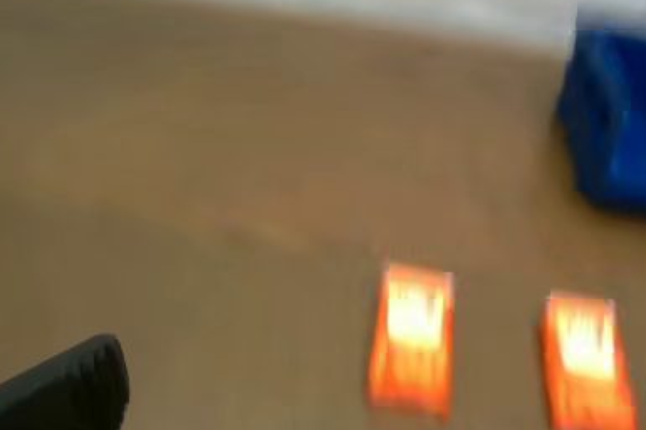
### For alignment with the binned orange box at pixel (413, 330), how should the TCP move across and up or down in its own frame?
right 0.9 cm and down 11.0 cm

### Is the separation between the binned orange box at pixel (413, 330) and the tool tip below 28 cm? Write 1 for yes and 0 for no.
1

